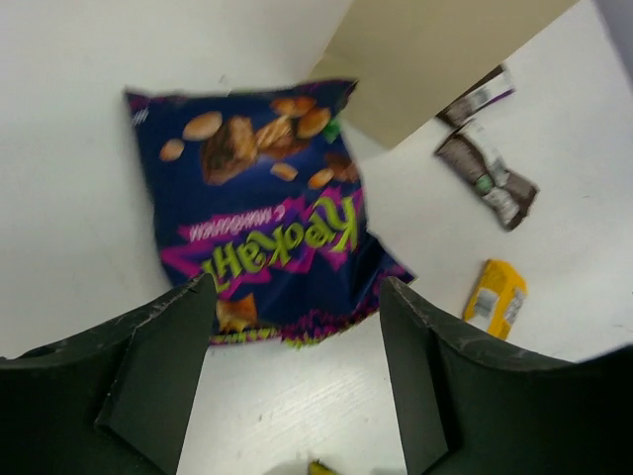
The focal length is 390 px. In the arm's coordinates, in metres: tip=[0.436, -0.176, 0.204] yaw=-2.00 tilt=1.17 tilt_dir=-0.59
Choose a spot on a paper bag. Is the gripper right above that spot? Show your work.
Paper bag: pixel (435, 59)
Going straight down, the gripper lands at: (237, 310)
Error right in the image ≈ 0.131 m
Error up in the image ≈ 0.189 m
Image right, in the arm's axes = (cos(yaw), sin(yaw)) = (cos(-2.00), sin(-2.00)) = (-0.416, -0.909)
Image up, in the arm's axes = (-sin(yaw), cos(yaw)) = (0.909, -0.416)
Move = error right × image right + error up × image up = 0.131 × (-0.416, -0.909) + 0.189 × (0.909, -0.416) = (0.117, -0.198) m
New position = tip + move = (0.436, -0.176) + (0.117, -0.198) = (0.553, -0.374) m
Length of the move = √(0.117² + (-0.198)²) = 0.230 m
Lined up (within 0.02 m)? 0.230 ≥ 0.02, so no
